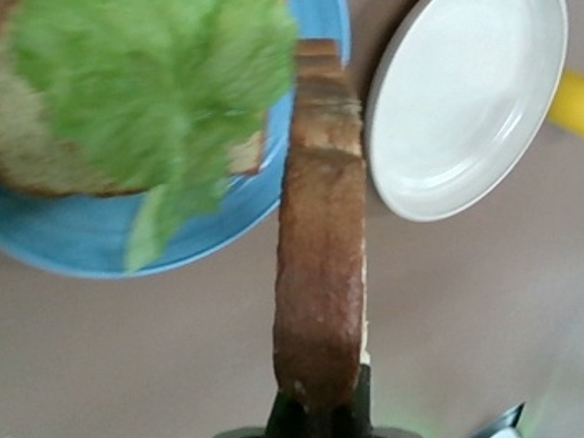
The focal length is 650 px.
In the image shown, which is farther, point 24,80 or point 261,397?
point 261,397

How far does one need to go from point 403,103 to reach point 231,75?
0.621 feet

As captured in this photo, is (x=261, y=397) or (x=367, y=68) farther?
(x=261, y=397)

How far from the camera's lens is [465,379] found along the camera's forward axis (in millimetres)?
749

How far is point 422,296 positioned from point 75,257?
35.1cm

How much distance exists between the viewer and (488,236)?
2.018ft

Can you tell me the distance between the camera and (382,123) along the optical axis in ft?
1.404

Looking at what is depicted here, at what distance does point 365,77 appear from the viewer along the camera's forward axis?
0.409m

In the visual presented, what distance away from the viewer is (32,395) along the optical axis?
384 millimetres

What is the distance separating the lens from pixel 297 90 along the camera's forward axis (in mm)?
159

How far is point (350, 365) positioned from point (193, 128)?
0.178m

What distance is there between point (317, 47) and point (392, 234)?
0.361 meters

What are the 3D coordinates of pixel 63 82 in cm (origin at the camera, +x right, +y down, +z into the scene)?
(-9.0, -5.5, 26.2)

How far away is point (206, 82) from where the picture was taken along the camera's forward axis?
10.90 inches

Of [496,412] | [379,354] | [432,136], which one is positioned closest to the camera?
[432,136]

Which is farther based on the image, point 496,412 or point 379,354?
point 496,412

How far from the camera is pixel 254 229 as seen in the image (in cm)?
42.1

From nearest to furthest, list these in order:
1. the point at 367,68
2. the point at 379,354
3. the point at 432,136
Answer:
the point at 367,68 < the point at 432,136 < the point at 379,354

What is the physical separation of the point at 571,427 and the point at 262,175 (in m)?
1.043

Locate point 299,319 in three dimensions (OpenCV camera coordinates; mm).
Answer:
(2, 19, 129)

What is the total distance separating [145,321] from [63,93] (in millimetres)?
179

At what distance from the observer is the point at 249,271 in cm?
43.8

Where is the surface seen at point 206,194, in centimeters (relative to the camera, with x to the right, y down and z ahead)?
(-4.0, -1.2, 31.6)
